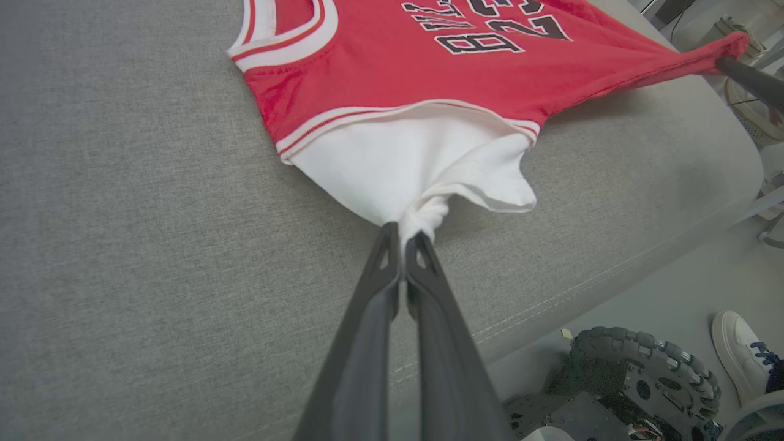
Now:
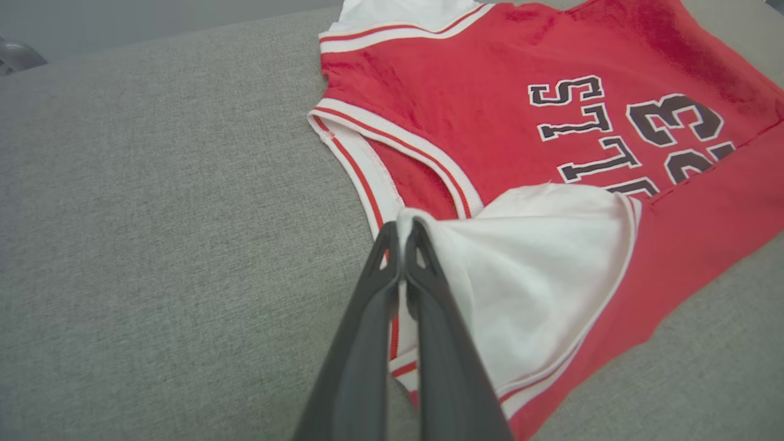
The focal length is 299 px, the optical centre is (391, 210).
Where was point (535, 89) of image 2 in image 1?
out of view
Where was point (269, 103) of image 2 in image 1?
out of view
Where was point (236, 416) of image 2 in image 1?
[106, 75]
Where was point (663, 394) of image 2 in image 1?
hidden
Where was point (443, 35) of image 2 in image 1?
out of view
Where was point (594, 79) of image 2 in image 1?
out of view
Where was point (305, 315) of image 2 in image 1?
[179, 34]
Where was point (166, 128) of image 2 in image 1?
out of view
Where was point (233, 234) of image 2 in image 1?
out of view
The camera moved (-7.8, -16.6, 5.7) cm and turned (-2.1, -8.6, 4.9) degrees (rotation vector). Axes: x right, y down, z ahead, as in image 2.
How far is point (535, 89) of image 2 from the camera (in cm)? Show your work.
In image 1: out of view, so can't triangulate
Depth ≈ 22.3 cm
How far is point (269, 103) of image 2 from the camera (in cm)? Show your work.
In image 1: out of view, so can't triangulate
Depth ≈ 20.5 cm
